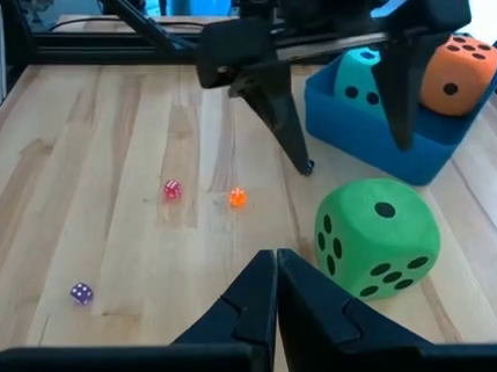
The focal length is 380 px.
Lining my fingers up with the small pink die at column 173, row 189 takes a sideways move of 3.6 in left.
Lining my fingers up with the green die at column 377, row 233 takes a sideways move of 3.4 in right.
Lining my fingers up with the blue tray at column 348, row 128 takes a sideways move of 4.2 in right.
